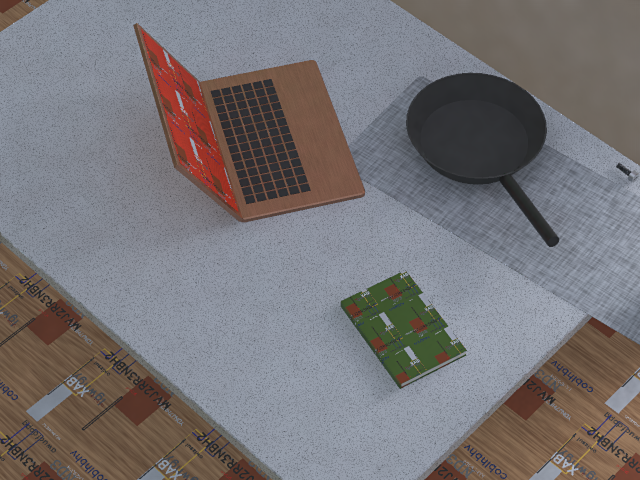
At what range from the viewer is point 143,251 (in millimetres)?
2504

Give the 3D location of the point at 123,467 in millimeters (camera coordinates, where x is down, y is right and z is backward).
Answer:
(460, -397, -3104)

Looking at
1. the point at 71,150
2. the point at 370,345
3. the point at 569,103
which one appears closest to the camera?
the point at 370,345

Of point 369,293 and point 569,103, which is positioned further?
point 569,103

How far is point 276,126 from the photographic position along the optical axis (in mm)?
2652

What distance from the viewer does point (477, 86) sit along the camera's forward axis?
8.838 feet

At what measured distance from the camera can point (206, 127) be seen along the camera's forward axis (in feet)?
8.562

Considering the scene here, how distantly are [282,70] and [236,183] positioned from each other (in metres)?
0.270

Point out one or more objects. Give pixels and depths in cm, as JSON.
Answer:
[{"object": "laptop", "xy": [253, 135], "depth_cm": 263.9}]

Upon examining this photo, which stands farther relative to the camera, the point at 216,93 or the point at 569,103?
the point at 569,103

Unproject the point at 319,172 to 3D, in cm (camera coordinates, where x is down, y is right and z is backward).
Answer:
(-11.4, -0.1, -259.2)

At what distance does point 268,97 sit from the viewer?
2.694 meters

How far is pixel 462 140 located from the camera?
2.647 meters

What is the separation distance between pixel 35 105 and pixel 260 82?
397mm

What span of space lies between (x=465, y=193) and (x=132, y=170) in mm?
565

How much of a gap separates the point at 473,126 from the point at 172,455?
96.5 cm

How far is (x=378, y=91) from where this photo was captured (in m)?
2.721

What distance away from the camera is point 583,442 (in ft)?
10.326
